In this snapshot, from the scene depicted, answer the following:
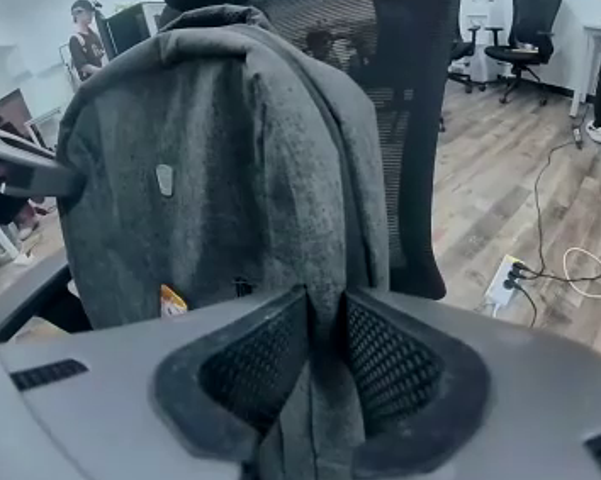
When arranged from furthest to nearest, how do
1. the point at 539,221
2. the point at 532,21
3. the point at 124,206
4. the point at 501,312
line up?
the point at 532,21 → the point at 539,221 → the point at 501,312 → the point at 124,206

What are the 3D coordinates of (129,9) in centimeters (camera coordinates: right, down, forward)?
(-121.7, -141.7, 110.2)

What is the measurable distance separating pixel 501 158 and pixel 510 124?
55.5 centimetres

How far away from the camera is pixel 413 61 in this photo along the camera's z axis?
239mm

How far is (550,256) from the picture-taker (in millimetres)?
749

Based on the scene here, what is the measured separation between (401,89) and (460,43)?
8.150 ft

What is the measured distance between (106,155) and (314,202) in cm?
17.3

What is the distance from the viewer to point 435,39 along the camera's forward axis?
0.711 feet

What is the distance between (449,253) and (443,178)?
1.655 feet

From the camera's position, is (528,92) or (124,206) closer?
(124,206)

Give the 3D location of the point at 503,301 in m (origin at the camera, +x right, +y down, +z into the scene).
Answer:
(0.662, 0.245, 0.733)

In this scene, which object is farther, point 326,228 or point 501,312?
point 501,312

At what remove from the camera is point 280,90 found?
100mm

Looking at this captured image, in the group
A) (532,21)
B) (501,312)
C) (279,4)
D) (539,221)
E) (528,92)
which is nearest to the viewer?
(279,4)

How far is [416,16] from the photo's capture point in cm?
21.1

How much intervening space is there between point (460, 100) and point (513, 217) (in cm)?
159.9

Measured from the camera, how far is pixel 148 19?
47.61 inches

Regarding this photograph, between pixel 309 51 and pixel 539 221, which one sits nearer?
pixel 309 51

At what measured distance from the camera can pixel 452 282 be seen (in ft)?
2.782

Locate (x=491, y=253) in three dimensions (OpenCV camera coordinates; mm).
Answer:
(728, 91, 860)

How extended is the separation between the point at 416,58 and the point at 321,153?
25.6 cm

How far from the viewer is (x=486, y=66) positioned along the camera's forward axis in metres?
1.833

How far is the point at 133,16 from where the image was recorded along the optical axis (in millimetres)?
1137
